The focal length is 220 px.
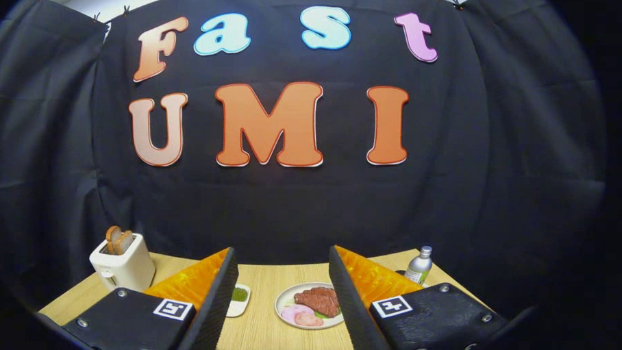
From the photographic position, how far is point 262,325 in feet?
1.38

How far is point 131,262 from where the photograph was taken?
0.39 metres

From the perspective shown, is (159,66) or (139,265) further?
(159,66)

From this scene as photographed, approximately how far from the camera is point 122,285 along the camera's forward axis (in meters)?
0.35

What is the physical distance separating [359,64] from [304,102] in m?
0.26

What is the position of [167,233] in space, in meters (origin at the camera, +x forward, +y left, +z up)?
(0.793, 0.602, -0.307)

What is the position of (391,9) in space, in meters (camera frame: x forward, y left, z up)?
(0.629, -0.365, 0.752)

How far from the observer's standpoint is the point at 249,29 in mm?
630

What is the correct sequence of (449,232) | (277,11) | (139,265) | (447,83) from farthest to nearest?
(449,232)
(447,83)
(277,11)
(139,265)

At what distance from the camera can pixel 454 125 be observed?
74.4 cm

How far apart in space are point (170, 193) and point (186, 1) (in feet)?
3.26

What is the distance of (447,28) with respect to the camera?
0.64m

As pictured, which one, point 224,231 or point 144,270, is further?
point 224,231

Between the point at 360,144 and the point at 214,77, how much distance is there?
57.8 centimetres

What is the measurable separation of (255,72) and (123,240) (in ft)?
2.39

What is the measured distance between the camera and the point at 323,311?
460mm

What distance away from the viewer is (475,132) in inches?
29.72

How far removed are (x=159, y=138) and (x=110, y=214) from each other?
51.0 centimetres

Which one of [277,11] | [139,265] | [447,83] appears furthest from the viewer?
[447,83]

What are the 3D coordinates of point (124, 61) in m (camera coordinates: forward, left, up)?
(0.614, 0.826, 0.573)

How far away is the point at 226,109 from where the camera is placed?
0.69m

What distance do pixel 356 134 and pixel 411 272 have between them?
517 millimetres

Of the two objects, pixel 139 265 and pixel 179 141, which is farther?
pixel 179 141
